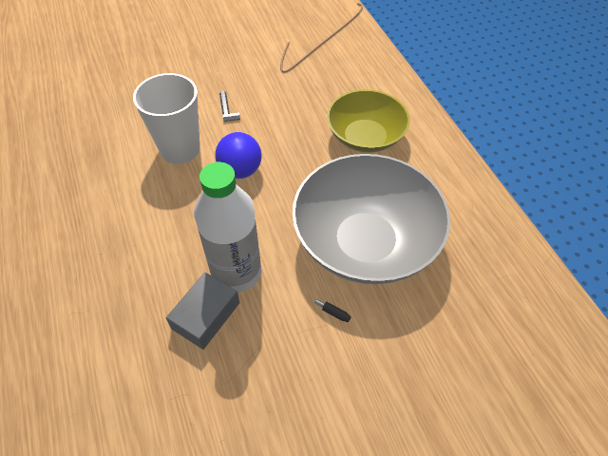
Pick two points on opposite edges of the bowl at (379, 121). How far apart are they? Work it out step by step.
Physical span ≈ 10.4 cm
Edges: (328, 121), (408, 121)
Span in pixels = 408 - 328 = 80 px
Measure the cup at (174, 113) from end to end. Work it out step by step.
Physical span ≈ 10.9 cm
Edges: (155, 75), (196, 156)
Span in pixels = √((196 - 155)² + (156 - 75)²) = 91 px
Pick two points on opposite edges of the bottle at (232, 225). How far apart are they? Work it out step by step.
Physical span ≈ 5.2 cm
Edges: (200, 234), (255, 220)
Span in pixels = √((255 - 200)² + (234 - 220)²) = 57 px
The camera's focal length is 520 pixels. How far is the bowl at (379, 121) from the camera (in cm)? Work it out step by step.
Distance from the camera = focal length × physical span / span in pixels = 520 × 10.4 / 80 = 67.6 cm
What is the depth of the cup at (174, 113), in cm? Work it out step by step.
Distance from the camera = focal length × physical span / span in pixels = 520 × 10.9 / 91 = 62.3 cm
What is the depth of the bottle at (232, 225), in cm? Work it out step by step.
Distance from the camera = focal length × physical span / span in pixels = 520 × 5.2 / 57 = 47.4 cm
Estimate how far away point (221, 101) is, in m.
0.73
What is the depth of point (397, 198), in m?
0.62
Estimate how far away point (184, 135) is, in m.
0.63
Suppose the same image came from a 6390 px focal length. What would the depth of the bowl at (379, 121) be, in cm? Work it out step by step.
Distance from the camera = focal length × physical span / span in pixels = 6390 × 10.4 / 80 = 830.7 cm
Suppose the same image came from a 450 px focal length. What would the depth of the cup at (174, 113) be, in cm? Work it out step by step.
Distance from the camera = focal length × physical span / span in pixels = 450 × 10.9 / 91 = 53.9 cm
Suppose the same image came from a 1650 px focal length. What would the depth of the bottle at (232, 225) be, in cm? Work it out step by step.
Distance from the camera = focal length × physical span / span in pixels = 1650 × 5.2 / 57 = 150.5 cm
